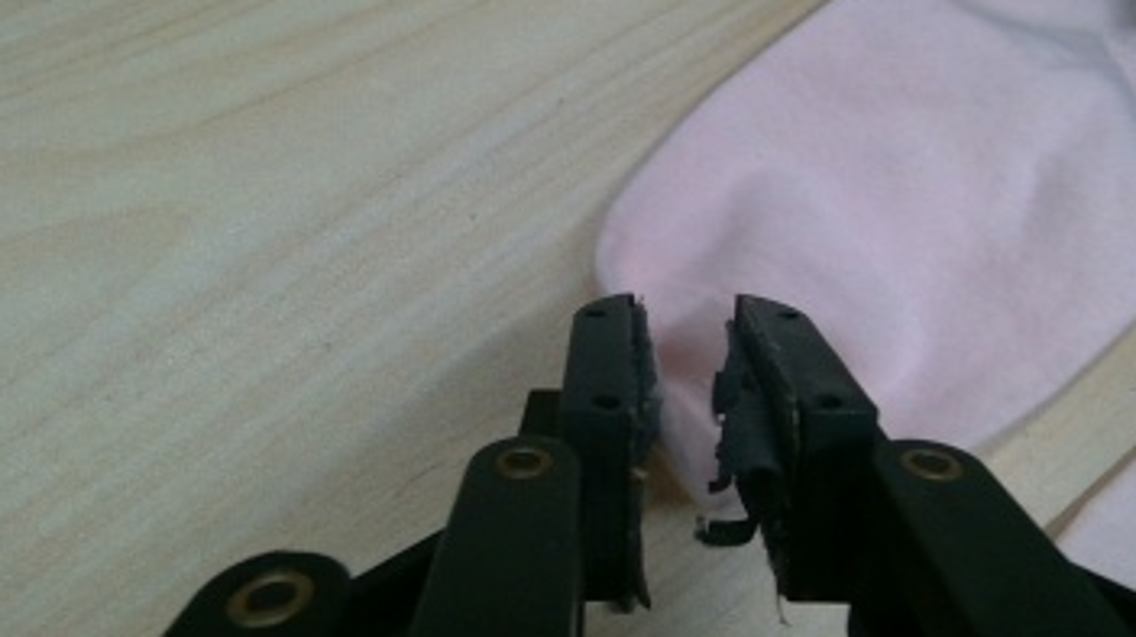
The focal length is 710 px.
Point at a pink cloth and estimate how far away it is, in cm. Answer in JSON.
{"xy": [956, 169], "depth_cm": 13.2}
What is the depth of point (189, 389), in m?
0.109
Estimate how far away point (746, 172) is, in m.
0.123
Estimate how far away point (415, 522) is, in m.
0.109
